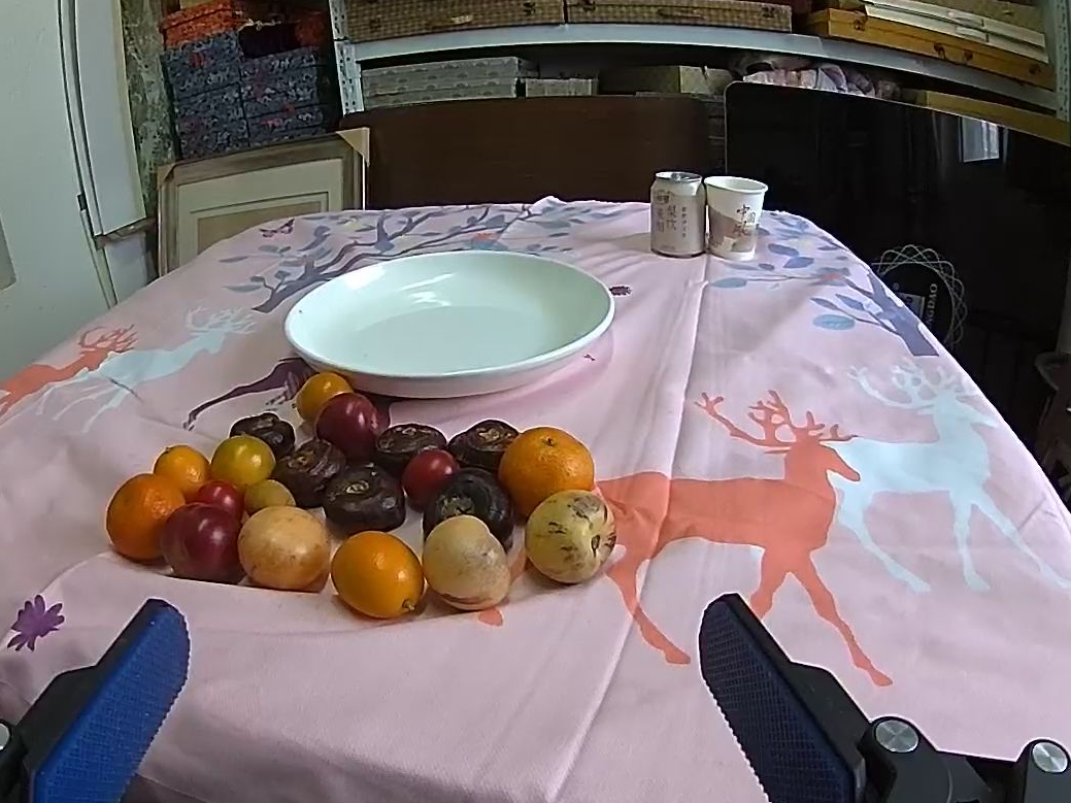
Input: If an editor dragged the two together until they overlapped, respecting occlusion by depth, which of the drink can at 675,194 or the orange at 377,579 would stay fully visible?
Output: the orange
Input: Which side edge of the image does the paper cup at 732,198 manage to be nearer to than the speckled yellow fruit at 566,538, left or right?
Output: right
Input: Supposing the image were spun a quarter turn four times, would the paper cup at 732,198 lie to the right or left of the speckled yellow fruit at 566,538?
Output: right
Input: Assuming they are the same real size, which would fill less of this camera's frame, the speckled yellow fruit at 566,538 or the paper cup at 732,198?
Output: the paper cup
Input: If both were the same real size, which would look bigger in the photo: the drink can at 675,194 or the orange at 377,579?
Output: the orange
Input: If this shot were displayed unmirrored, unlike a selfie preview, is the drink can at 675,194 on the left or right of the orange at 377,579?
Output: right
